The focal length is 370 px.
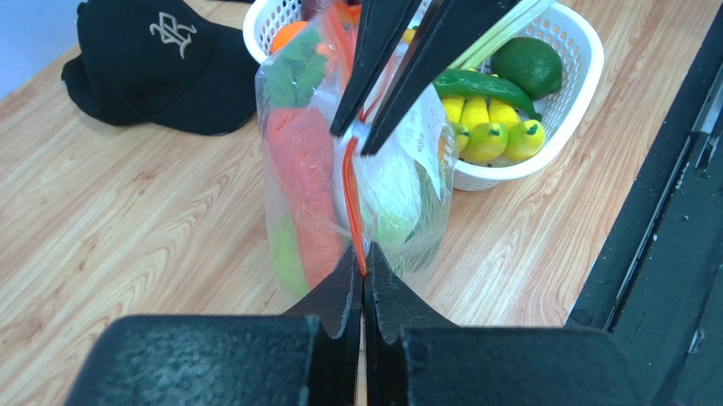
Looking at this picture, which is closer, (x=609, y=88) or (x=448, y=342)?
(x=448, y=342)

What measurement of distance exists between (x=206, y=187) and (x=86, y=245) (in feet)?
0.454

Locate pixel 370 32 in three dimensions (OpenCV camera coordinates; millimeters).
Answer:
(1, -58, 122)

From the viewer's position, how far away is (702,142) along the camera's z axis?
42.3cm

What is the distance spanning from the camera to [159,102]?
424mm

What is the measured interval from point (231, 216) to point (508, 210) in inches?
11.82

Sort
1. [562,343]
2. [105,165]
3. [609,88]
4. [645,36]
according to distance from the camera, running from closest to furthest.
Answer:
[562,343], [105,165], [609,88], [645,36]

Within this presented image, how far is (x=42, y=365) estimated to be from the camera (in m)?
0.346

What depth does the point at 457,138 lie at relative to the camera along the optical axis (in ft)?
0.978

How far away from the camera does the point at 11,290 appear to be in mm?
374

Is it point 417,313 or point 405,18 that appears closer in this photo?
point 417,313

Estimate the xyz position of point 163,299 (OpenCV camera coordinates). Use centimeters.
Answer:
(-20.5, 9.4, 36.7)

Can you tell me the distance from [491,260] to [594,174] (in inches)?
6.38

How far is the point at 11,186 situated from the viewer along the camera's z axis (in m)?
0.419

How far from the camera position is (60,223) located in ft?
1.314

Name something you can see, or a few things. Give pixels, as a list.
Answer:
- thin red-orange zipper strip (351,198)

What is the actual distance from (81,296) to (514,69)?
51.5cm

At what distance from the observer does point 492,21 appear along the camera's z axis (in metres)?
0.111
